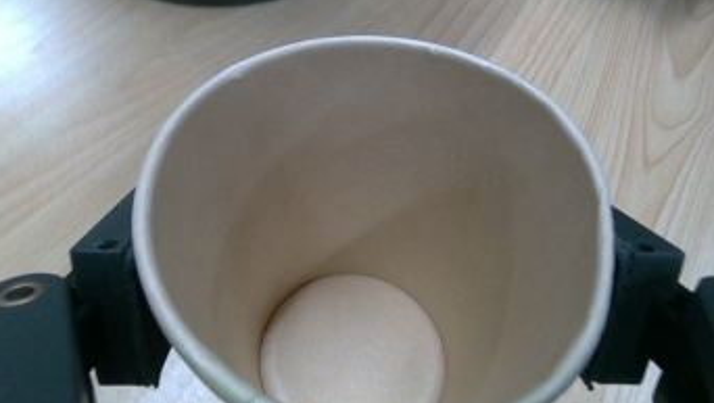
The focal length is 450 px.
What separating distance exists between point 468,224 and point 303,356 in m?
0.070

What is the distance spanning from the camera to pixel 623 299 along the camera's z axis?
76mm

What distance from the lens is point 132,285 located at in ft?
0.229

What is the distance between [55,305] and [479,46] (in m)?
0.246

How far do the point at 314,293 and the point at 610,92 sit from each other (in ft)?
0.638

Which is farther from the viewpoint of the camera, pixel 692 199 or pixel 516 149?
pixel 692 199

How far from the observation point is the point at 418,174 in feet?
0.376

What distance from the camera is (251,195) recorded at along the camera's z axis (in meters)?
0.105

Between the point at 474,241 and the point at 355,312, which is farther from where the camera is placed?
the point at 355,312

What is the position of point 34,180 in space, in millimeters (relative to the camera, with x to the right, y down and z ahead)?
(-141, -9, 187)

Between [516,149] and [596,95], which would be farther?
[596,95]

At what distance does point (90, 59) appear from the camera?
0.738 ft

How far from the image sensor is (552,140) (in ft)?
0.281

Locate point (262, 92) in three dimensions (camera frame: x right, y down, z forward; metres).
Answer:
(-0.020, -0.022, 0.092)

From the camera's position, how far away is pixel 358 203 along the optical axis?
0.130 metres

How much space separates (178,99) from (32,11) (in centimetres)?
11.0

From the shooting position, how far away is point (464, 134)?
0.325 ft

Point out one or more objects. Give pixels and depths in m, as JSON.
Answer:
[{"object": "paper cup", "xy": [374, 245], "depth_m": 0.149}]
